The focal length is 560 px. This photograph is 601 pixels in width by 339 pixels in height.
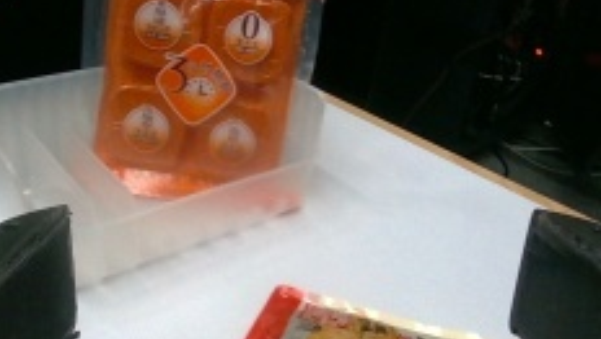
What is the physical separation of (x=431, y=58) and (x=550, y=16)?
601mm

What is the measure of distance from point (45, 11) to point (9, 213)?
1.02m

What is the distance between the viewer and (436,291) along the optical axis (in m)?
0.39

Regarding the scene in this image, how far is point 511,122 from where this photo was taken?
2.07 meters

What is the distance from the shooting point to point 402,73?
65.61 inches

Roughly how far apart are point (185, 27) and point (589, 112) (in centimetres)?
166.1

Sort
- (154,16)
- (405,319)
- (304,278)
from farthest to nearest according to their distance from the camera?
(154,16) → (304,278) → (405,319)

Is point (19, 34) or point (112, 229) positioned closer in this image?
point (112, 229)

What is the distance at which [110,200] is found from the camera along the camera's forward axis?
1.164ft

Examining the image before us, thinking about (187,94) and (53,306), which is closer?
(53,306)

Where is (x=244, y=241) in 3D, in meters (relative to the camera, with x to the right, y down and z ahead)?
(-0.042, 0.054, 0.412)

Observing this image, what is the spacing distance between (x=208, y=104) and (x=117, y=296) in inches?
6.46

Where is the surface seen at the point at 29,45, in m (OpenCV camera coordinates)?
(-0.616, -0.283, 1.236)

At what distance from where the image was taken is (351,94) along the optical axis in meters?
1.72

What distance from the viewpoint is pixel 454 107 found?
1.72 meters

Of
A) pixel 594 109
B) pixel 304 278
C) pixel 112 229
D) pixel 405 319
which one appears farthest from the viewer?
pixel 594 109

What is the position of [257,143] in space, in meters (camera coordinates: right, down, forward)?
(-0.035, -0.020, 0.446)

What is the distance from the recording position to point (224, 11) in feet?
1.38

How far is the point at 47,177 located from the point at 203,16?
166 millimetres

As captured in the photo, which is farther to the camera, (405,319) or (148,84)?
(148,84)

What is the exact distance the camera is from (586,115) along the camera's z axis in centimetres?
182.3

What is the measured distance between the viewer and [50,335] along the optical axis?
0.08 metres

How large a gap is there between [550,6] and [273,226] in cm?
182.8
